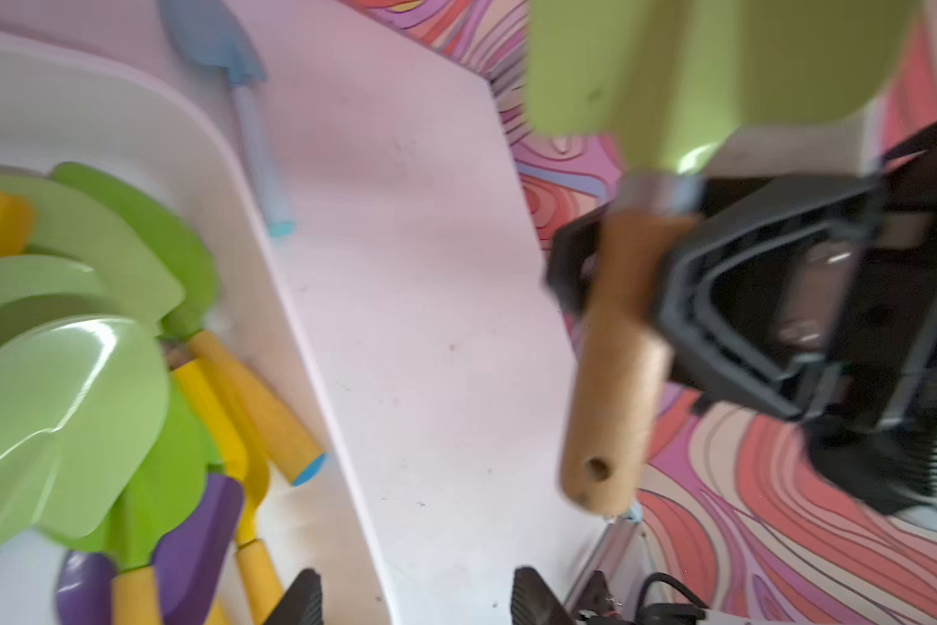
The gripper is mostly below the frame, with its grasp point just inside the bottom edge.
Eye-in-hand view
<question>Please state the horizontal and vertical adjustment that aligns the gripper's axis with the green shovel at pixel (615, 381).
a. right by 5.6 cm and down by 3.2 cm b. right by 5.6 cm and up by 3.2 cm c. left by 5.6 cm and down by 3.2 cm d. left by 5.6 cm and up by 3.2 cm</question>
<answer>b</answer>
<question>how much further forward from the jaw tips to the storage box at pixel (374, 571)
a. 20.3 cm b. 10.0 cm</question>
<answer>b</answer>
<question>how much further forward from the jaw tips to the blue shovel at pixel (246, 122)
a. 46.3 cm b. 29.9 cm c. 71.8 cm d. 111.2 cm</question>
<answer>b</answer>
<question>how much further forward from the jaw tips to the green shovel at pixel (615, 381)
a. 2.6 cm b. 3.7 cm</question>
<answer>b</answer>
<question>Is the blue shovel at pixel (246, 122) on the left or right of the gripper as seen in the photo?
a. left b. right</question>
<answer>a</answer>
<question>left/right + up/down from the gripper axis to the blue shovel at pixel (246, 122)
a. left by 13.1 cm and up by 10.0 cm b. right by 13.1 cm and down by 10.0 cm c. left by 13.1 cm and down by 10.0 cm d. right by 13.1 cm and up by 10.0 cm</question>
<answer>a</answer>
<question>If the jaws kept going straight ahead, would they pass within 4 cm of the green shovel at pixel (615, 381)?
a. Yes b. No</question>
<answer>b</answer>
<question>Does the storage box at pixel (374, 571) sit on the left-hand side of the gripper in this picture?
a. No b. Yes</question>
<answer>b</answer>
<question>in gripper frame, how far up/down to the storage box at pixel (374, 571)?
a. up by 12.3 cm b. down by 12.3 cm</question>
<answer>b</answer>
